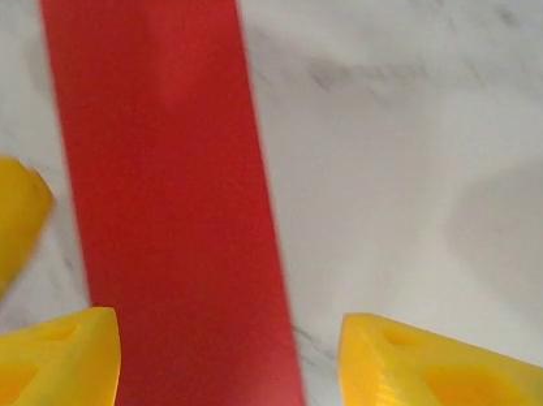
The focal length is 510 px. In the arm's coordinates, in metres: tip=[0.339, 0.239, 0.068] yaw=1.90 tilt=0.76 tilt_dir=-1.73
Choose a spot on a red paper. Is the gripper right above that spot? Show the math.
Red paper: pixel (139, 12)
Where the gripper would land: (362, 263)
Offset right in the picture ≈ -0.081 m
Offset up in the picture ≈ 0.071 m
Picture right, in the arm's axes = (cos(yaw), sin(yaw)) = (cos(1.90), sin(1.90)) = (-0.323, 0.946)
Picture up, in the arm's axes = (-sin(yaw), cos(yaw)) = (-0.946, -0.323)
Move = offset right · picture right + offset up · picture up = -0.081 · (-0.323, 0.946) + 0.071 · (-0.946, -0.323) = (-0.041, -0.100) m
Target = tip + move = (0.339, 0.239) + (-0.041, -0.100) = (0.298, 0.139) m
Length of the move = √((-0.041)² + (-0.100)²) = 0.108 m
Lined up (within 0.02 m)? 0.108 ≥ 0.02, so no
